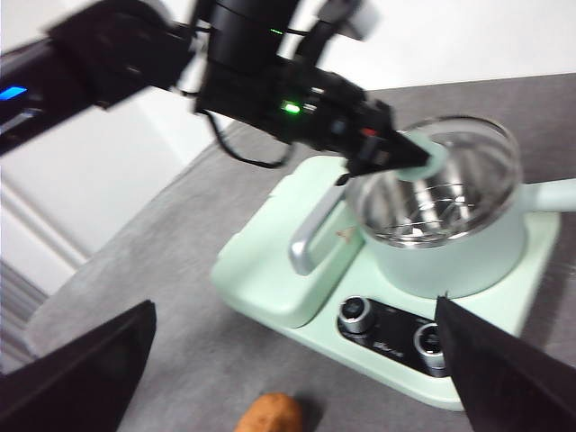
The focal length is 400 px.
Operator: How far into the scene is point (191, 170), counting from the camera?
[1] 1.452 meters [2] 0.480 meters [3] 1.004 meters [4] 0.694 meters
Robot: 3
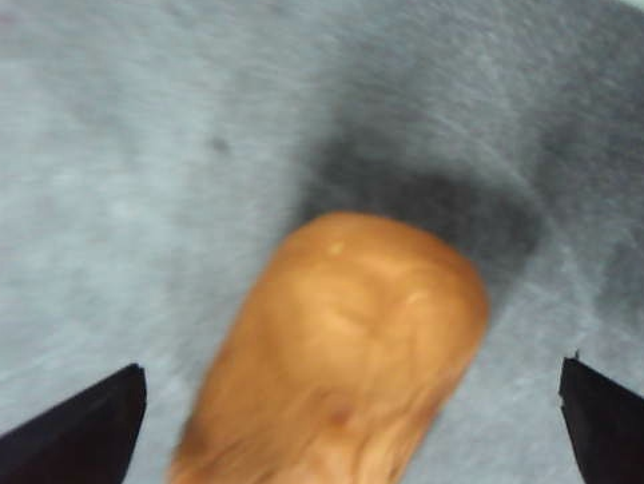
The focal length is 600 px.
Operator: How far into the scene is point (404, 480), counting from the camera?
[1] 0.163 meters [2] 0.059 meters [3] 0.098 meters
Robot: 1
